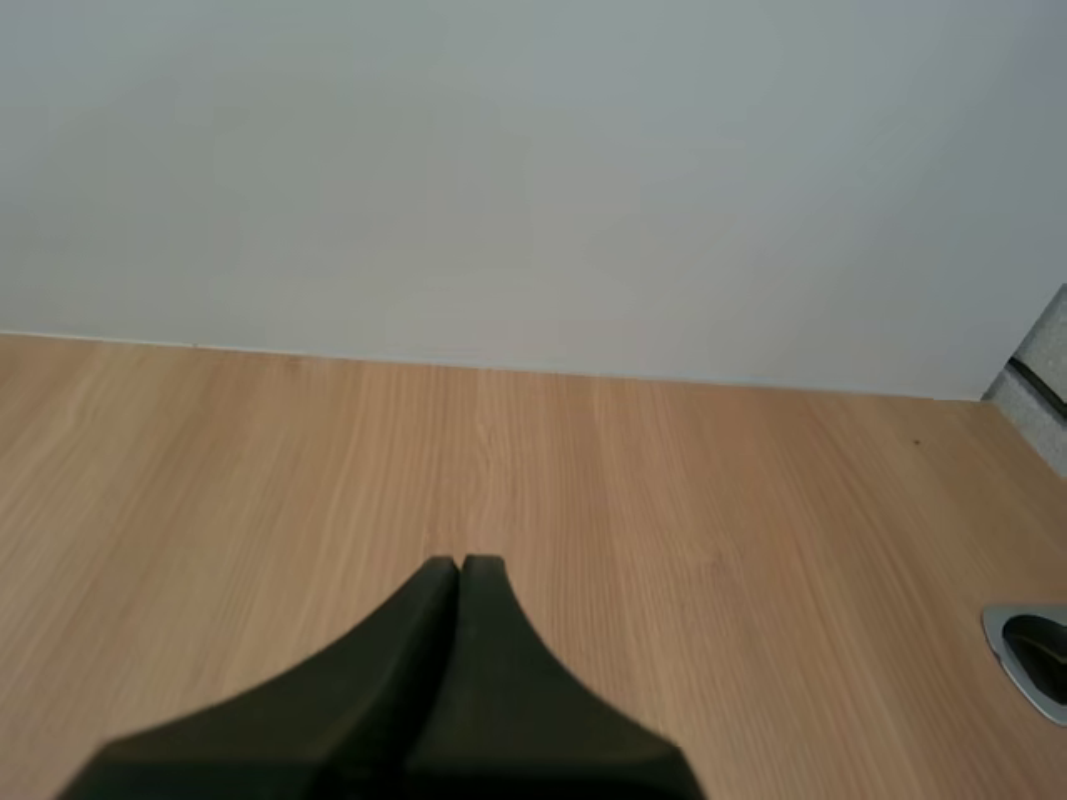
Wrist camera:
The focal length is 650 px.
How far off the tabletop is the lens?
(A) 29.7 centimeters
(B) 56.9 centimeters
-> (A)
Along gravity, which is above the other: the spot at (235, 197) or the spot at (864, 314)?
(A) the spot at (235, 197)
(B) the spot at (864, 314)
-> (A)
